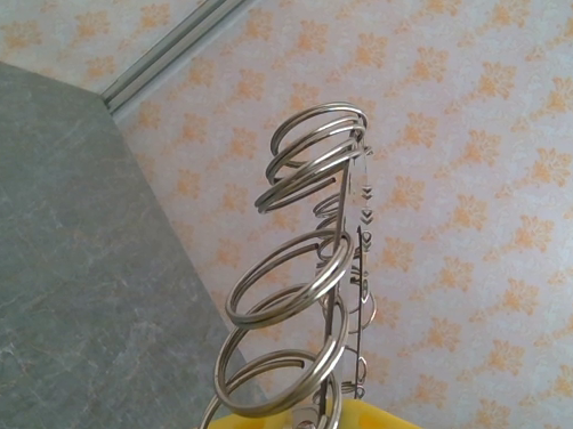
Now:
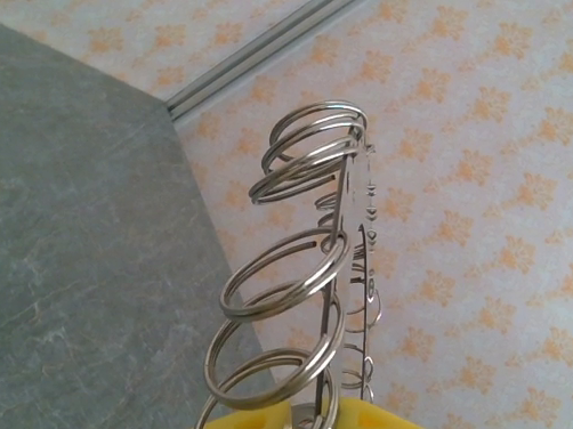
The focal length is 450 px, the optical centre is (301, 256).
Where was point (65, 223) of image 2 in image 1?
[1, 234]
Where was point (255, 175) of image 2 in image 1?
[203, 161]
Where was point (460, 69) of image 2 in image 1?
[396, 31]
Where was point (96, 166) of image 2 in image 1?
[29, 170]
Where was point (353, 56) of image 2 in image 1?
[288, 28]
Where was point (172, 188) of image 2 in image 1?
[118, 184]
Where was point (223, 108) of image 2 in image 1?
[162, 95]
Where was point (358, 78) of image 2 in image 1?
[296, 50]
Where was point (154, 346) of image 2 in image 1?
[115, 348]
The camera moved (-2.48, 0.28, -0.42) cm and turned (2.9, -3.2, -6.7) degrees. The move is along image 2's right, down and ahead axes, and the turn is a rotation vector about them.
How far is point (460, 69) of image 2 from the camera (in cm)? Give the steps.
In image 1: (396, 31)
Lens distortion: small
With the camera's turn undone = (396, 31) rotated by (-2.9, 3.2, 6.7) degrees = (444, 69)
Shift in x = 444 - 460 = -16 px
Pixels from centre = 444 - 301 = 143 px
Depth = (focal length * move right - pixels from centre * move ahead) / shift = (450 * (-2.48) - 143 * (-0.42)) / (-16) = (-1116 - (-60.06)) / (-16) = -1055.94 / (-16) = 66.0 cm
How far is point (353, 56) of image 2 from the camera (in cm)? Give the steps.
In image 1: (288, 28)
Lens distortion: small
With the camera's turn undone = (288, 28) rotated by (-2.9, 3.2, 6.7) degrees = (338, 57)
Shift in x = 338 - 353 = -15 px
Pixels from centre = 338 - 301 = 37 px
Depth = (focal length * move right - pixels from centre * move ahead) / shift = (450 * (-2.48) - 37 * (-0.42)) / (-15) = (-1116 - (-15.54)) / (-15) = -1100.46 / (-15) = 73.4 cm
